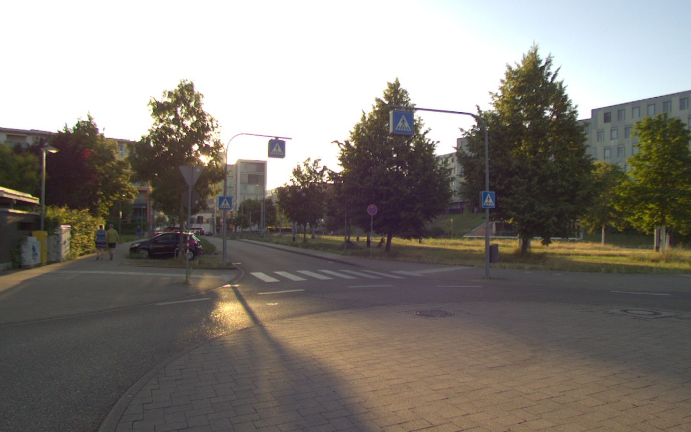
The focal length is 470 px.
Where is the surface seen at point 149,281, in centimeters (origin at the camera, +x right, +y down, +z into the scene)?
(-641, 209, 1529)

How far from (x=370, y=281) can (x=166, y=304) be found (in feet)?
25.4

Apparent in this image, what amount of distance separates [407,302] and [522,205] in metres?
12.9

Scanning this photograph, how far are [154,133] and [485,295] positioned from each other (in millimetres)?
16083

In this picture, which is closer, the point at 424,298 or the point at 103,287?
the point at 424,298

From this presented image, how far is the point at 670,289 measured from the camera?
14525mm

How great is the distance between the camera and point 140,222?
75.4 meters

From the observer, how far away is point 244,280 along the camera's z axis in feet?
57.6

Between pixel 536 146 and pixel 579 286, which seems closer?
pixel 579 286

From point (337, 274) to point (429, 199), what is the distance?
36.1ft

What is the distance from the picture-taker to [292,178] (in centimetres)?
4732

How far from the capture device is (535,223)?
71.3 feet

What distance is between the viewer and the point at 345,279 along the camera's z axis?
1773 cm

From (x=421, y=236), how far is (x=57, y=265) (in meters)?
19.8

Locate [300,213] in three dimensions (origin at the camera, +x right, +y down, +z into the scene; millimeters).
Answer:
(-4279, -222, 45157)

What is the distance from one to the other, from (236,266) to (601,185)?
19008mm

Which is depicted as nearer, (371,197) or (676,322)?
(676,322)

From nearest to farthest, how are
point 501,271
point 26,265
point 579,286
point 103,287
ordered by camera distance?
1. point 103,287
2. point 579,286
3. point 26,265
4. point 501,271

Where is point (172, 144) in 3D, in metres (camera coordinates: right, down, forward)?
(-7.20, -2.89, 19.49)

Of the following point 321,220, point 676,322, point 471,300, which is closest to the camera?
point 676,322

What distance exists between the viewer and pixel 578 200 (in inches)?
856

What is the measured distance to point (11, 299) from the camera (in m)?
10.9

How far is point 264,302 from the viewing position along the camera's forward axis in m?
11.7
